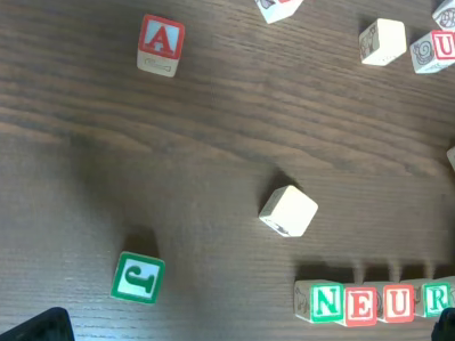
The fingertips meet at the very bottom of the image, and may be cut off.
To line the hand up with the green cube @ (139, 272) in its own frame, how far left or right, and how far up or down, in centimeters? 7.3 to the left, 8.1 down
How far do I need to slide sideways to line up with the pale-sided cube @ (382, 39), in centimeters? 12.0 to the right
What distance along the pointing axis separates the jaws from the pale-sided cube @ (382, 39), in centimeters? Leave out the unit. 29.3
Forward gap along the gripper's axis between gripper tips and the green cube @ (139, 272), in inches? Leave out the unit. 5.1
